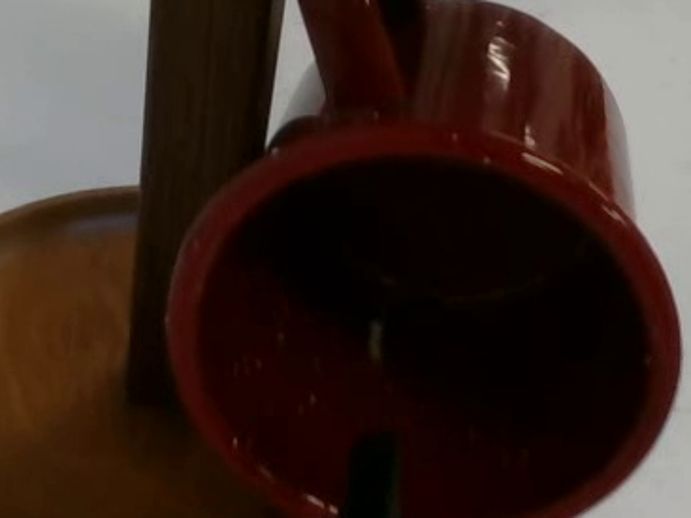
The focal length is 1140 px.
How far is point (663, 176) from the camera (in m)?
0.459
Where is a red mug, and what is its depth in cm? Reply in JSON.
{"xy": [428, 270], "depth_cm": 29.9}
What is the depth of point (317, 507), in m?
0.242
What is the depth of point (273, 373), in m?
0.262
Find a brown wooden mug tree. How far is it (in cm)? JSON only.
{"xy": [48, 468], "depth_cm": 26.5}
